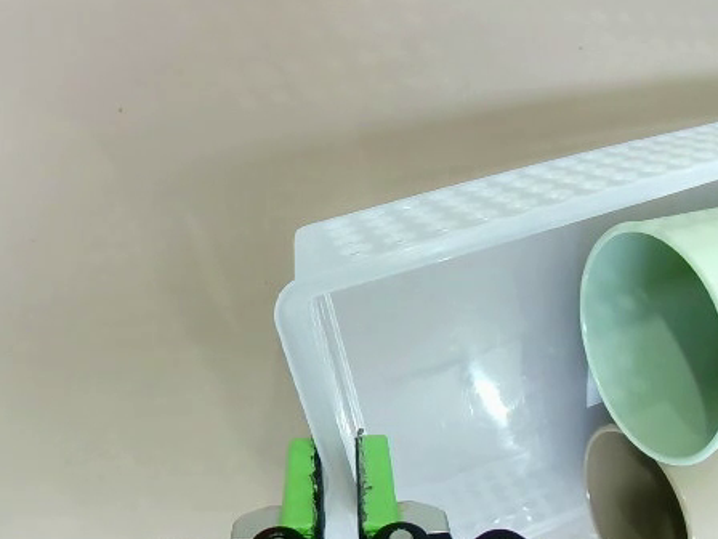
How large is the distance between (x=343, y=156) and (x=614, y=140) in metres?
0.115

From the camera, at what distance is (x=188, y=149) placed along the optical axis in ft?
0.706

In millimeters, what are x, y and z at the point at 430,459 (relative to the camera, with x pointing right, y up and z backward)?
(34, -87, -256)

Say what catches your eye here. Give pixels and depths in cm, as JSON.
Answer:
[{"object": "mint cup", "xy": [673, 318], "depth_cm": 19.6}]

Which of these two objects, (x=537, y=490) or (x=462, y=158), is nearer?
(x=462, y=158)

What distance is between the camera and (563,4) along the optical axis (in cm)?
20.6

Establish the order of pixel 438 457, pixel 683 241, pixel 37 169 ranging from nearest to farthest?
pixel 683 241, pixel 37 169, pixel 438 457

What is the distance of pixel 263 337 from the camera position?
244 millimetres

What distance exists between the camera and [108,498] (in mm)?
270

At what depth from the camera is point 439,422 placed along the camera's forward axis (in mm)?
252

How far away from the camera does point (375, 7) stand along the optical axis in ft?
0.666

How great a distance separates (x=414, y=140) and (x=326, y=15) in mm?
59

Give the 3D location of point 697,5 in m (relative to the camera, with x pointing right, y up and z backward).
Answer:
(0.151, 0.118, -0.208)

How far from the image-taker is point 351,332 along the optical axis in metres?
0.224

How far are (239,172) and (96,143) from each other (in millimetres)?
59

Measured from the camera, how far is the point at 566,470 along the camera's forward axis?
0.873 ft

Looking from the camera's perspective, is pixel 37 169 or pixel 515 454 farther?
pixel 515 454

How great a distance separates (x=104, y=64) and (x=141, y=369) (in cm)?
13.3
